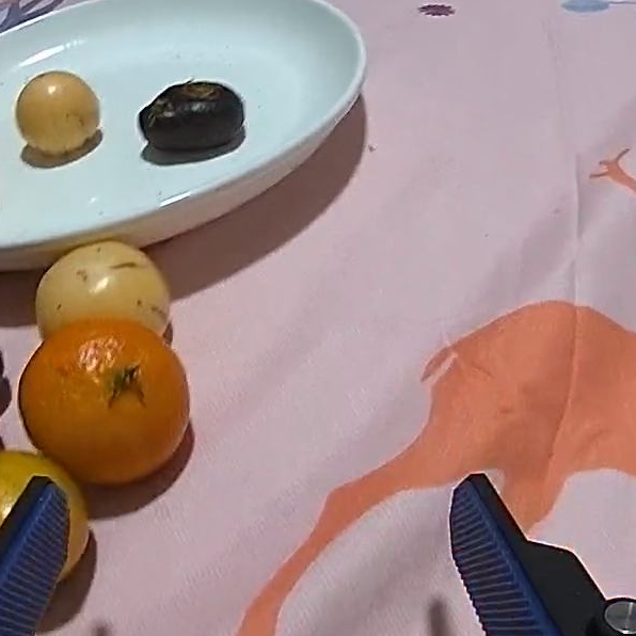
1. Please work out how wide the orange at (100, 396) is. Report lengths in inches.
about 1.8 in
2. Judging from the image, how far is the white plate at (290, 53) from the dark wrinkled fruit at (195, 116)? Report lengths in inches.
about 3.7 in
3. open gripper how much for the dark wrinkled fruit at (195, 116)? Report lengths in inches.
about 1.8 in
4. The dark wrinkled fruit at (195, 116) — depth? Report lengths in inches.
about 10.5 in
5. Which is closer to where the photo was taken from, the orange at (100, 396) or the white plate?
the orange
